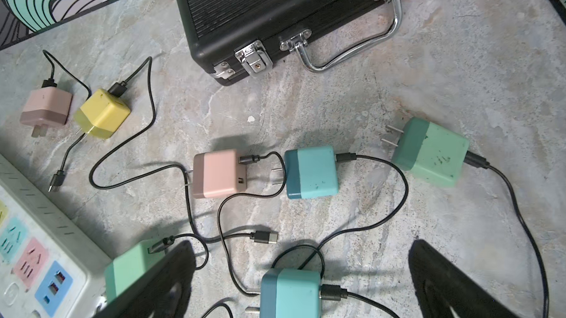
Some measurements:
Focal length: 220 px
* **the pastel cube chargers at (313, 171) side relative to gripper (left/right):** right
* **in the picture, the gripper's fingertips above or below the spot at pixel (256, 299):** above
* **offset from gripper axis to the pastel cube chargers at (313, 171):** right by 1.2 centimetres, down by 2.4 centimetres
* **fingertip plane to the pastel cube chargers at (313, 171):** 8.8 centimetres
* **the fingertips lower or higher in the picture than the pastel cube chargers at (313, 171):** lower
